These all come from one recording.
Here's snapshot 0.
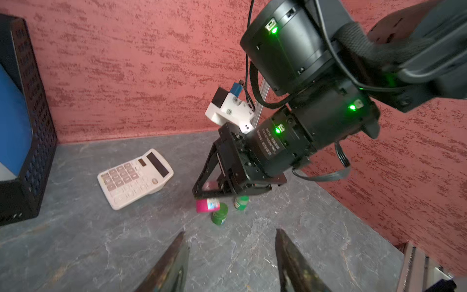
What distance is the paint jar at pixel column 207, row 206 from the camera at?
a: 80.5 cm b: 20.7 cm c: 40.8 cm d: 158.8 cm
b
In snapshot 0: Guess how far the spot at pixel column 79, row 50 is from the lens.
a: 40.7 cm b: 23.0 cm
a
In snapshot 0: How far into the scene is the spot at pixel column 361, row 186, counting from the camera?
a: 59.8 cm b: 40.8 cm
a
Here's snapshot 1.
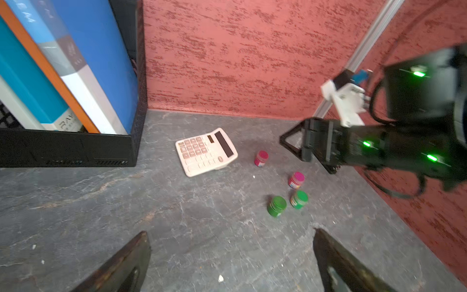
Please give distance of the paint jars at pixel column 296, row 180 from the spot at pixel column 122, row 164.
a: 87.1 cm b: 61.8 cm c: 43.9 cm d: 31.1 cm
c
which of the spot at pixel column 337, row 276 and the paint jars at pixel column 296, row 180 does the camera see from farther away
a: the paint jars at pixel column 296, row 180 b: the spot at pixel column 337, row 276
a
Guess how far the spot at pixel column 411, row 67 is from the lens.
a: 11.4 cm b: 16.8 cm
b
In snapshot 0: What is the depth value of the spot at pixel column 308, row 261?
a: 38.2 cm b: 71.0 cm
a
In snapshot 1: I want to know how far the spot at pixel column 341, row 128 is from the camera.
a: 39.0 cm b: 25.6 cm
b
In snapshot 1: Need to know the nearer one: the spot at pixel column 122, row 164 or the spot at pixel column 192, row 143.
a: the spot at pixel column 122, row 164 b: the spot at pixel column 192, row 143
a
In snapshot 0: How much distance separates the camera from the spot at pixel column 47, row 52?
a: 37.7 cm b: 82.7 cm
a
